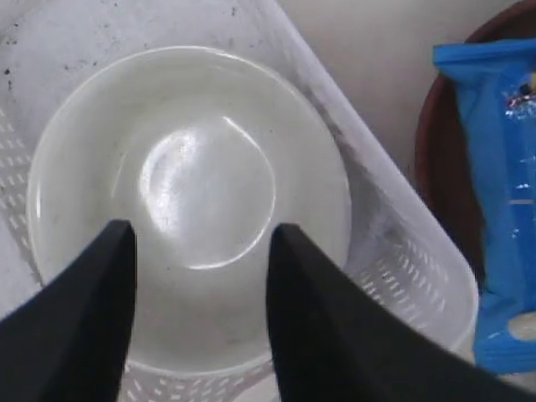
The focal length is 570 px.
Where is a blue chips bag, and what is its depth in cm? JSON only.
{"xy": [504, 80], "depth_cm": 21.6}
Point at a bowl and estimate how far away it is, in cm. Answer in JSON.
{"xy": [189, 143], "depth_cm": 27.5}
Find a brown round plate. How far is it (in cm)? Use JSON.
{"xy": [443, 167], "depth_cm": 24.3}
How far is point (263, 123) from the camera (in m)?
0.260
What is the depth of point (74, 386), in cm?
6.8
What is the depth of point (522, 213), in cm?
21.2
